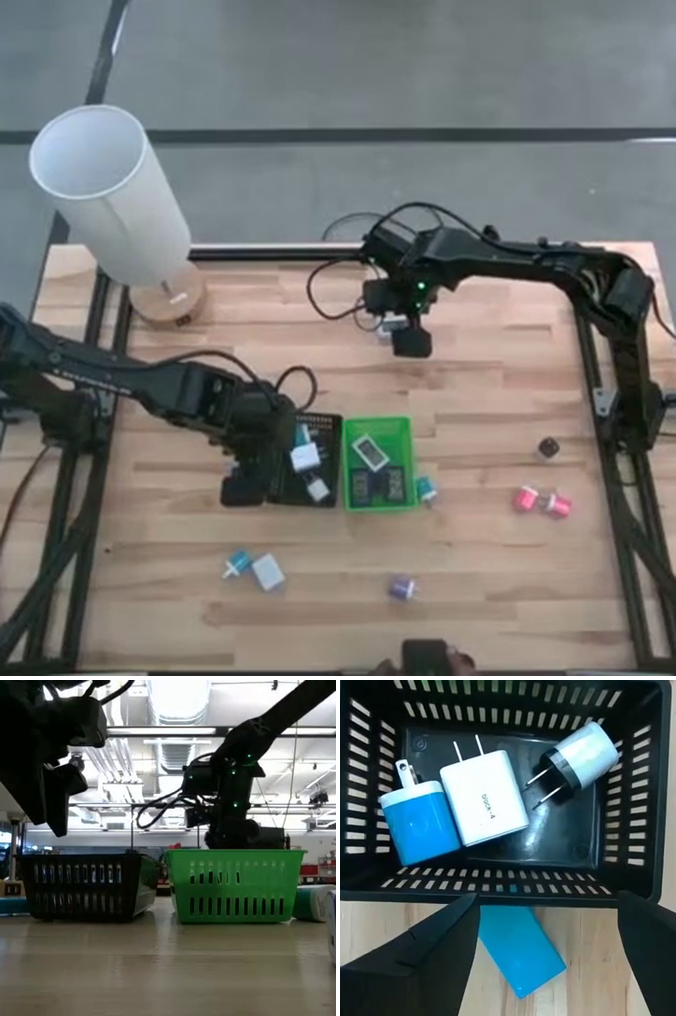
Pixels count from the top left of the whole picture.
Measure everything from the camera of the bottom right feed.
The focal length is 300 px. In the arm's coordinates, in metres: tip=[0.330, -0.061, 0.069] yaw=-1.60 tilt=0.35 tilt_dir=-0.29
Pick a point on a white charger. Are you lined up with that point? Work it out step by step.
White charger: pixel (484, 801)
Going straight down, the gripper lands at: (538, 890)
Gap right in the image: about -0.025 m
Gap up in the image: about 0.044 m
Image right, in the arm's axes = (cos(yaw), sin(yaw)) = (cos(-1.60), sin(-1.60)) = (-0.029, -1.000)
Image up, in the arm's axes = (-sin(yaw), cos(yaw)) = (1.000, -0.029)
Move = gap right * image right + gap up * image up = -0.025 * (-0.029, -1.000) + 0.044 * (1.000, -0.029) = (0.045, 0.024) m
Target = tip + move = (0.330, -0.061) + (0.045, 0.024) = (0.375, -0.037) m
Length of the move = sqrt(0.045^2 + 0.024^2) = 0.051 m
Lined up (within 0.02 m)? 0.051 >= 0.02, so no
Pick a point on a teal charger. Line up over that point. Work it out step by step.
Teal charger: pixel (420, 827)
Going straight down, the gripper lands at: (538, 890)
Gap right in the image: about -0.057 m
Gap up in the image: about 0.029 m
Image right, in the arm's axes = (cos(yaw), sin(yaw)) = (cos(-1.60), sin(-1.60)) = (-0.029, -1.000)
Image up, in the arm's axes = (-sin(yaw), cos(yaw)) = (1.000, -0.029)
Move = gap right * image right + gap up * image up = -0.057 * (-0.029, -1.000) + 0.029 * (1.000, -0.029) = (0.031, 0.056) m
Target = tip + move = (0.330, -0.061) + (0.031, 0.056) = (0.361, -0.005) m
Length of the move = sqrt(0.031^2 + 0.056^2) = 0.064 m
Lined up before the move (within 0.02 m)? 0.064 >= 0.02, so no
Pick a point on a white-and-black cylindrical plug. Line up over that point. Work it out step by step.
White-and-black cylindrical plug: pixel (581, 759)
Going straight down, the gripper lands at: (538, 890)
Gap right in the image: about 0.026 m
Gap up in the image: about 0.067 m
Image right, in the arm's axes = (cos(yaw), sin(yaw)) = (cos(-1.60), sin(-1.60)) = (-0.029, -1.000)
Image up, in the arm's axes = (-sin(yaw), cos(yaw)) = (1.000, -0.029)
Move = gap right * image right + gap up * image up = 0.026 * (-0.029, -1.000) + 0.067 * (1.000, -0.029) = (0.066, -0.028) m
Target = tip + move = (0.330, -0.061) + (0.066, -0.028) = (0.396, -0.089) m
Length of the move = sqrt(0.066^2 + (-0.028)^2) = 0.072 m
Lined up before the move (within 0.02 m)? 0.072 >= 0.02, so no
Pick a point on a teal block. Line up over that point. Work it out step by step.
Teal block: pixel (519, 951)
Going straight down, the gripper lands at: (538, 890)
Gap right in the image: about -0.006 m
Gap up in the image: about -0.041 m
Image right, in the arm's axes = (cos(yaw), sin(yaw)) = (cos(-1.60), sin(-1.60)) = (-0.029, -1.000)
Image up, in the arm's axes = (-sin(yaw), cos(yaw)) = (1.000, -0.029)
Move = gap right * image right + gap up * image up = -0.006 * (-0.029, -1.000) + (-0.041) * (1.000, -0.029) = (-0.041, 0.007) m
Target = tip + move = (0.330, -0.061) + (-0.041, 0.007) = (0.289, -0.054) m
Length of the move = sqrt((-0.041)^2 + 0.007^2) = 0.042 m
Lined up before the move (within 0.02 m)? 0.042 >= 0.02, so no
